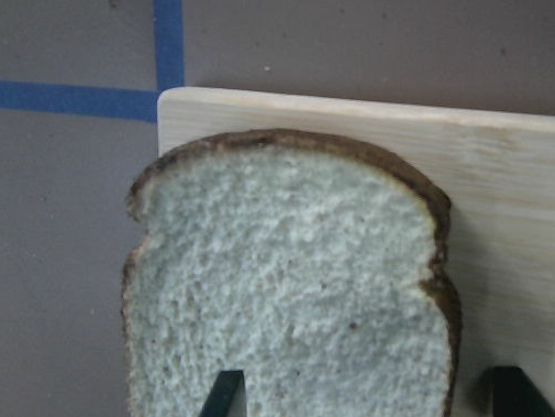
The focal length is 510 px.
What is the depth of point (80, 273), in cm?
19.6
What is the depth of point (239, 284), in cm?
14.6
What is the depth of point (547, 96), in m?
0.136
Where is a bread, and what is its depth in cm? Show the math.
Position in the image: (287, 264)
Edge pixels: (123, 298), (456, 298)
Size in the image = 456 - 123 = 333 px
Physical size ~ 9.9 cm
Distance from the camera = focal length * physical size / size in the image = 510 * 9.9 / 333 = 15.2 cm
